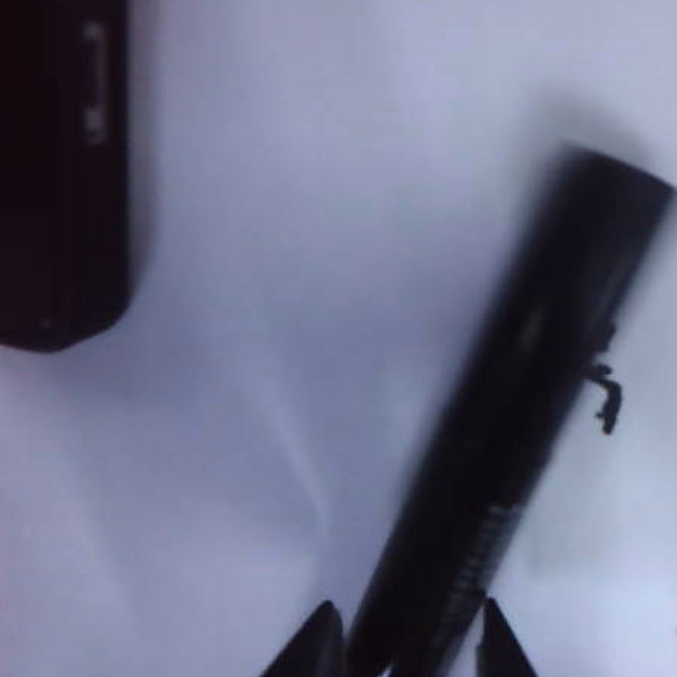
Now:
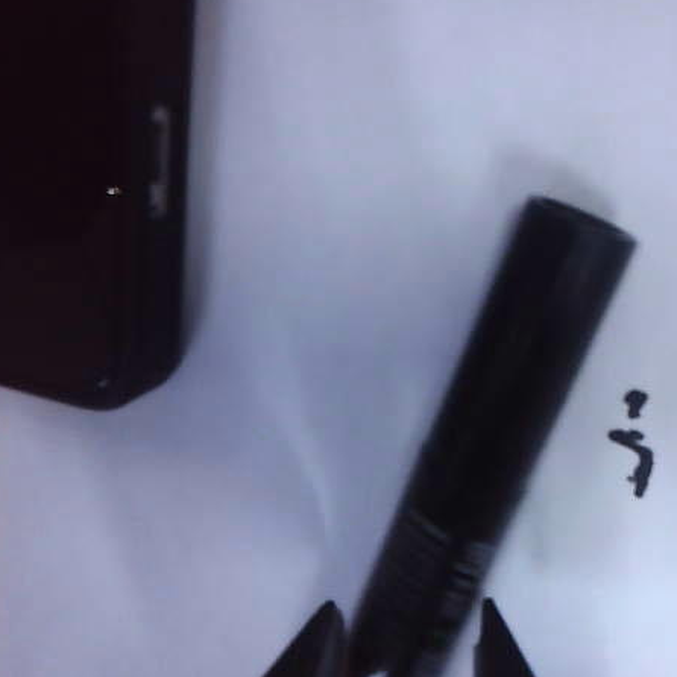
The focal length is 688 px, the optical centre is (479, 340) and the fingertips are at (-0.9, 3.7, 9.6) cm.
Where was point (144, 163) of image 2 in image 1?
[79, 83]
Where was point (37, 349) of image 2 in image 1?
out of view
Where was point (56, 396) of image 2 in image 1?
out of view
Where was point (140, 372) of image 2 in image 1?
[83, 312]
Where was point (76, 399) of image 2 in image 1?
[16, 340]
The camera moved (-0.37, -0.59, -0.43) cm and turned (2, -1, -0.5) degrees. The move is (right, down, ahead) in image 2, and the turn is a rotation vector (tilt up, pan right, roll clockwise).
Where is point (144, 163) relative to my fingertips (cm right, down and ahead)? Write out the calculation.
Match in image 1: (79, 83)
Lens distortion: small
Corrected for the turn = (79, 83) rotated by (-2, 1, 0.5) degrees = (102, 109)
Disparity in y = 109 - 163 = -54 px
Pixels from centre = 109 - 340 = -231 px
Depth = (focal length · move down - pixels from centre · move ahead) / disparity = (688 · (-0.59) - (-231) · (-0.43)) / (-54) = (-405.92 - 99.33) / (-54) = -505.25 / (-54) = 9.4 cm
Right of the camera = (x - centre x) · depth / focal length = (144 - 479) · 9.4 / 688 = -4.6 cm
Down from the camera = (y - centre y) · depth / focal length = (163 - 340) · 9.4 / 688 = -2.4 cm
From the fingertips = (right, down, depth) - fingertips = (-4.6, -2.4, 9.4) - (-0.9, 3.7, 9.6) = (-3.7, -6.1, -0.2) cm
Would the fingertips close on that exact spot? no
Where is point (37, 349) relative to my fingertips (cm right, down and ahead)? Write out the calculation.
Match in image 1: out of view, so can't triangulate
Depth ≈ 10.6 cm
Right of the camera = (x - centre x) · depth / focal length = (37 - 479) · 10.6 / 688 = -6.8 cm
Down from the camera = (y - centre y) · depth / focal length = (349 - 340) · 10.6 / 688 = 0.1 cm
From the fingertips = (right, down, depth) - fingertips = (-6.8, 0.1, 10.6) - (-0.9, 3.7, 9.6) = (-5.9, -3.6, 1.0) cm
Would the fingertips close on that exact spot? no
